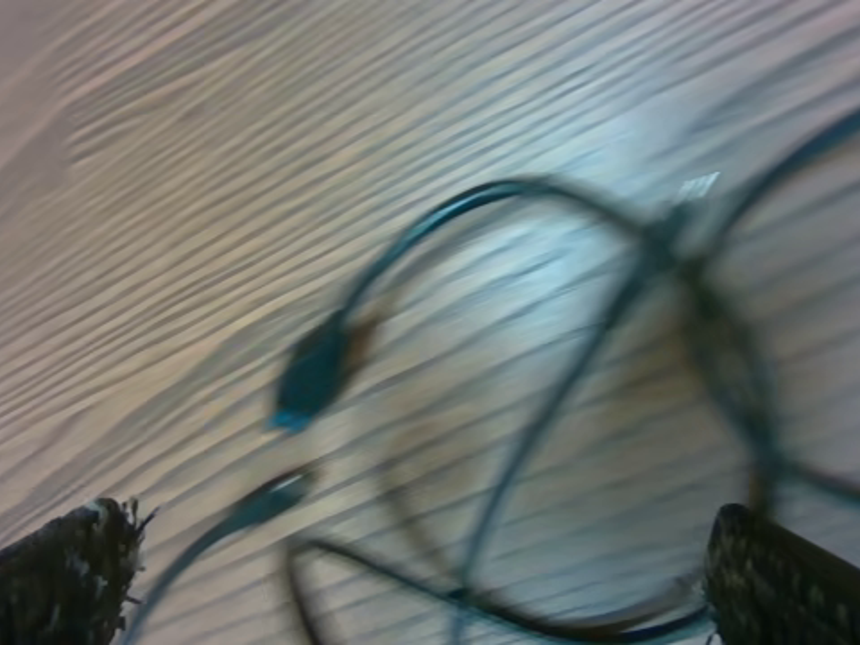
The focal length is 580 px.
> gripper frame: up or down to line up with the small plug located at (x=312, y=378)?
down
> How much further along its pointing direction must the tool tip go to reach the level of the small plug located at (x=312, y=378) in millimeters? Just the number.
84
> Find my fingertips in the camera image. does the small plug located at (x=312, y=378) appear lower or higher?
higher
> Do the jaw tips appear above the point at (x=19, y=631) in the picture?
yes
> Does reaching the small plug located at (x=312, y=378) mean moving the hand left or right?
left
